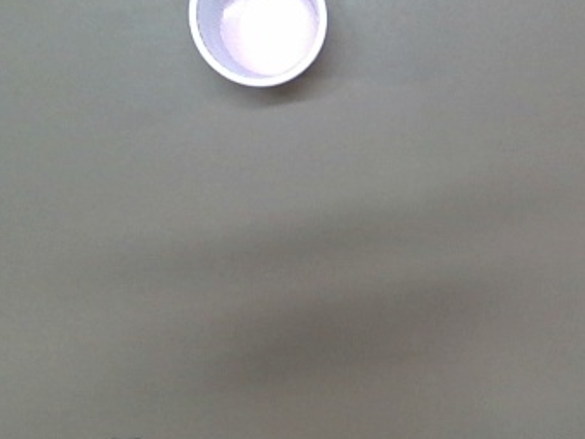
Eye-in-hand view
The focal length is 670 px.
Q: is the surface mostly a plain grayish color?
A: yes, it's plain gray
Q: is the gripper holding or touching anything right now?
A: no, there's nothing being held or touched in view.
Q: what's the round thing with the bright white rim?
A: looks like a cup
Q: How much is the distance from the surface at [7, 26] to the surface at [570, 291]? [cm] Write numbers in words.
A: Fifty-two centimetres
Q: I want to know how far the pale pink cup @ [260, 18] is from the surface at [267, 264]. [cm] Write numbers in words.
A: Twenty centimetres
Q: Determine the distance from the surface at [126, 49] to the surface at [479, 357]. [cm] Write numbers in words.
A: Forty centimetres
